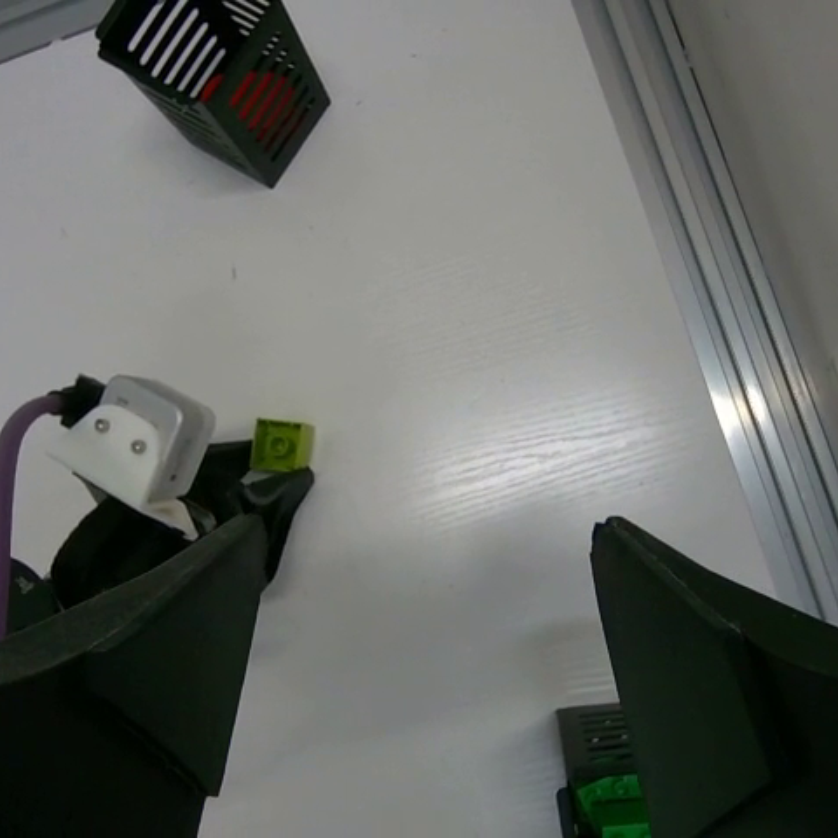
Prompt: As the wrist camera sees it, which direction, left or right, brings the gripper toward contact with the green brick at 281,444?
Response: left

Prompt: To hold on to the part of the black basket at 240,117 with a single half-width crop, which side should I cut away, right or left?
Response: right

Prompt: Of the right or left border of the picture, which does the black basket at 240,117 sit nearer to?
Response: left

